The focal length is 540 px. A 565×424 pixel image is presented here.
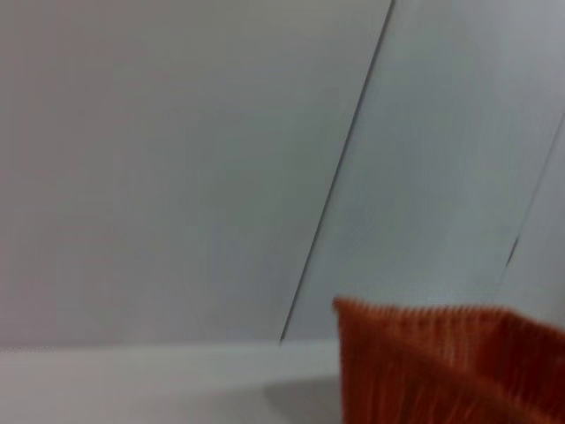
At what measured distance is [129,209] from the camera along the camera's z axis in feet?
1.342

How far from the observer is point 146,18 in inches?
14.72

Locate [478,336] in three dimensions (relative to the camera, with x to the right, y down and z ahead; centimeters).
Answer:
(20.3, 12.4, 54.8)

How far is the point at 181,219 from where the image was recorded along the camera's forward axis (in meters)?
0.439

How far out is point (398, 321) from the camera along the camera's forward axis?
45.8cm

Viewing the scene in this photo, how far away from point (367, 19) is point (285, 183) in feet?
0.548

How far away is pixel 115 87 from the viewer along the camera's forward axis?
1.233 feet

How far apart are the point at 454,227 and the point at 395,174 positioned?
155 mm

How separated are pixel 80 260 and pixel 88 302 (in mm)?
36

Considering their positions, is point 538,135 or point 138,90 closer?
point 138,90

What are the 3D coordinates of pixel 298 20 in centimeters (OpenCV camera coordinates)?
(1.8, -16.1, 45.0)

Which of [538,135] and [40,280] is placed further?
[538,135]

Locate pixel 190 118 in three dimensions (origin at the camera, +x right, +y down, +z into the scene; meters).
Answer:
(-0.067, -0.074, 0.417)

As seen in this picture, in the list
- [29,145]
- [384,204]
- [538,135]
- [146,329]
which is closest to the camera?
[29,145]

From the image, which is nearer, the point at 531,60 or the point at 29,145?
the point at 29,145

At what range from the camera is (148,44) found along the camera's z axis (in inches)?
15.00

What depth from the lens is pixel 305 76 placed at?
0.473 m

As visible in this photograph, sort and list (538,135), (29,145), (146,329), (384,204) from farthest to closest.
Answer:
(538,135) > (384,204) > (146,329) > (29,145)

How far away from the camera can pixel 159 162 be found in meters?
0.412

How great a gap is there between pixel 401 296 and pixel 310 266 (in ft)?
0.571

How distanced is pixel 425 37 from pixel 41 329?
0.443 m

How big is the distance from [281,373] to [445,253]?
312mm

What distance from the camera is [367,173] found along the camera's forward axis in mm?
556
